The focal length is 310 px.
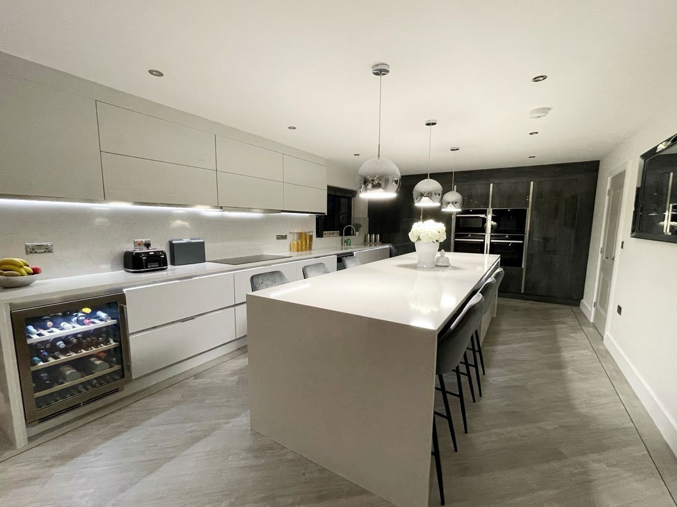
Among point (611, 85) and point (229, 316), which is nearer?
point (611, 85)

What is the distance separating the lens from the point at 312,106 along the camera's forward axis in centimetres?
270

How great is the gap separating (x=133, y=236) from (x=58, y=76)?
126 centimetres

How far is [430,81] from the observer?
2189mm

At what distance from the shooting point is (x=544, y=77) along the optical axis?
2.11 metres

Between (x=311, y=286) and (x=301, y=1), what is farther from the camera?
(x=311, y=286)

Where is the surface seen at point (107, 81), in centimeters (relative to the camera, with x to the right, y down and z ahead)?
(-166, -124, 223)

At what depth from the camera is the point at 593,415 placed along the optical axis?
7.20 ft

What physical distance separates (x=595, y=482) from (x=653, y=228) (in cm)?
200

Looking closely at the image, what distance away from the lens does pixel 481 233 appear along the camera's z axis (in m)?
5.75

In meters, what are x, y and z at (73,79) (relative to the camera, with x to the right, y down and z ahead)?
(-1.83, -1.20, 2.14)

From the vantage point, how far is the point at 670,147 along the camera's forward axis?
2.28 metres

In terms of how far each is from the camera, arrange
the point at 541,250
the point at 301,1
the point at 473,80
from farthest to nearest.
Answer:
the point at 541,250, the point at 473,80, the point at 301,1

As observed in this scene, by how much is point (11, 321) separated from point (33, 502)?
3.11 feet

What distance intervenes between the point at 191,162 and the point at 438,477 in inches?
122

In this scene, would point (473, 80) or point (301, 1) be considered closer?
point (301, 1)

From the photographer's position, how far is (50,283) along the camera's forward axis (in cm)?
216

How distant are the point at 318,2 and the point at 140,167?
1.96 metres

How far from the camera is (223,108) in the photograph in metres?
2.77

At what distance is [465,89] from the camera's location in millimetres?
2324

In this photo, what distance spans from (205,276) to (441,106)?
8.42ft

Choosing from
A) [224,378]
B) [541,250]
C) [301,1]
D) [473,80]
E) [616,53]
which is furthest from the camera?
[541,250]

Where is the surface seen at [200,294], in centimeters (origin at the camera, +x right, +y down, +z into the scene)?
(-125, 38, 275)
